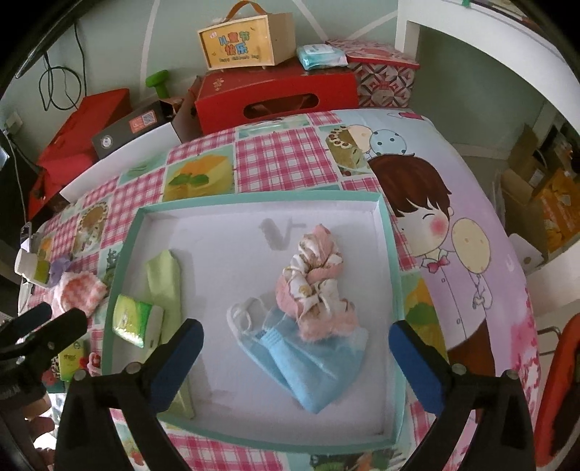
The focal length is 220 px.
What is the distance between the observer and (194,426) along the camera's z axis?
140 millimetres

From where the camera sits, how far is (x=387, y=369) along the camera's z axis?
0.162m

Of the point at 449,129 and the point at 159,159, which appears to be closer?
the point at 159,159

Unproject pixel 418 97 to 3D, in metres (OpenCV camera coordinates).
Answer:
(0.464, -0.589, 0.577)

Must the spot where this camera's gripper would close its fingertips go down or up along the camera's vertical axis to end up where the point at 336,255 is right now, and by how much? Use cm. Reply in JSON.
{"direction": "up", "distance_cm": 3.6}

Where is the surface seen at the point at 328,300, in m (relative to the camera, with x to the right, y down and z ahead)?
(0.025, 0.032, 0.156)

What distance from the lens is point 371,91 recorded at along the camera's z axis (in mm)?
414

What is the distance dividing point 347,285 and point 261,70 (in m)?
0.481

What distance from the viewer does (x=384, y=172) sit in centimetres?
25.1

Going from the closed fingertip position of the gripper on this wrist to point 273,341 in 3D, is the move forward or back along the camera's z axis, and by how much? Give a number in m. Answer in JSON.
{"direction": "forward", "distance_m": 0.032}

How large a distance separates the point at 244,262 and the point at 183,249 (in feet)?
0.254

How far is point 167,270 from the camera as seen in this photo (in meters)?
0.211

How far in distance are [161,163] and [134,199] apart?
0.077 meters

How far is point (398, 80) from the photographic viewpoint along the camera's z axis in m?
0.376

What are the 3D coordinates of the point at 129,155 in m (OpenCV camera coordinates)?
(-0.340, -0.207, 0.332)

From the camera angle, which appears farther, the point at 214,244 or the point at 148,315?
the point at 214,244

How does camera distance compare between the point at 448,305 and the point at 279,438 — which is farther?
the point at 448,305

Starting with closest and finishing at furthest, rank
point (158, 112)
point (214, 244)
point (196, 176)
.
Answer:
point (214, 244) → point (196, 176) → point (158, 112)

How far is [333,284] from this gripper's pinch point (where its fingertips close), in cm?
5.2

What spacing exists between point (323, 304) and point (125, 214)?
0.325 meters

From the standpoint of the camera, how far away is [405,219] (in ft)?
0.722

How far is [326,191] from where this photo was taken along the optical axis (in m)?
0.214

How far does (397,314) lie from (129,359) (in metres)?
0.278

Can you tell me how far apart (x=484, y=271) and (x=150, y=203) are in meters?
0.441

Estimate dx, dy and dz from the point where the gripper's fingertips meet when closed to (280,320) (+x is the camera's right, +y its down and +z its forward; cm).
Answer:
(-1.2, 1.7, 4.7)

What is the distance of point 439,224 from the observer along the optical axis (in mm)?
208

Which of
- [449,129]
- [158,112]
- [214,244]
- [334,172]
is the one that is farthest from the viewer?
[449,129]
